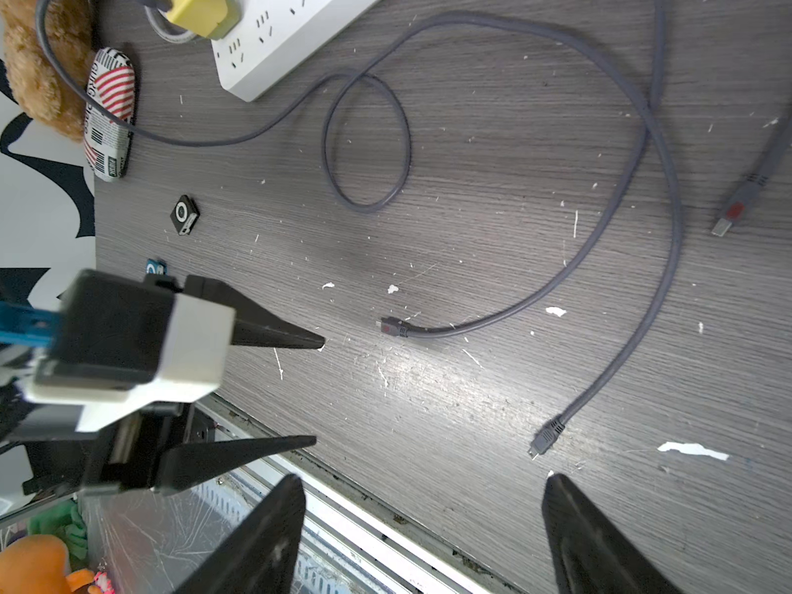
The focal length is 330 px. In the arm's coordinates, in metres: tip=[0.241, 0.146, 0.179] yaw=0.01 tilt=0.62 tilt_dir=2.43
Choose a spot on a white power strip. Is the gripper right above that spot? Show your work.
White power strip: pixel (280, 29)
Going straight down, the gripper lands at: (542, 360)
Gap right in the picture ~ -0.217 m
Gap up in the picture ~ 0.256 m
Picture right, in the arm's axes = (cos(yaw), sin(yaw)) = (cos(0.01), sin(0.01)) = (1.000, 0.010)
Picture up, in the arm's axes = (-sin(yaw), cos(yaw)) = (-0.010, 1.000)
Move = gap right * picture right + gap up * picture up = -0.217 * (1.000, 0.010) + 0.256 * (-0.010, 1.000) = (-0.220, 0.254) m
Goal = tip + move = (0.241, 0.146) + (-0.220, 0.254) = (0.021, 0.400) m
Length of the move = sqrt((-0.220)**2 + 0.254**2) = 0.336 m
Lined up (within 0.02 m)? 0.336 >= 0.02, so no
